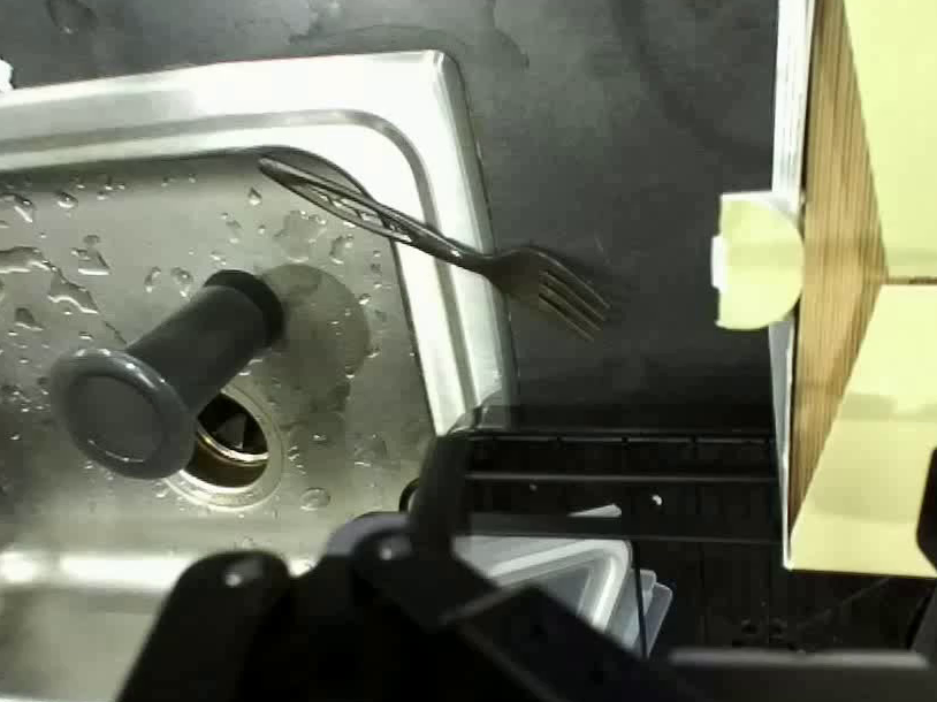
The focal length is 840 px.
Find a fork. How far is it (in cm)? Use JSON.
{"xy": [525, 272], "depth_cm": 34.4}
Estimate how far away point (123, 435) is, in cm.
43.5
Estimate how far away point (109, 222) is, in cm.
52.1
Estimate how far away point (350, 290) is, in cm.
51.3
